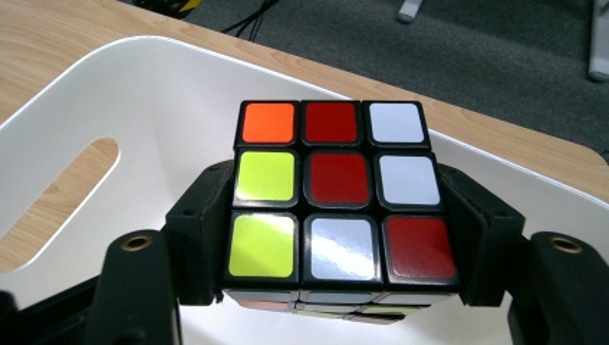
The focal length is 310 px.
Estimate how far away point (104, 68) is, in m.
0.16
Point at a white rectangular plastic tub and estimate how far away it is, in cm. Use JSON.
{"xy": [151, 94], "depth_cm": 18.3}
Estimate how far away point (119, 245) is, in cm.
6.5
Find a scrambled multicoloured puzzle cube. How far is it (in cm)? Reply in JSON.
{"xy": [339, 255], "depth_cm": 7.9}
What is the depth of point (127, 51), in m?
0.16
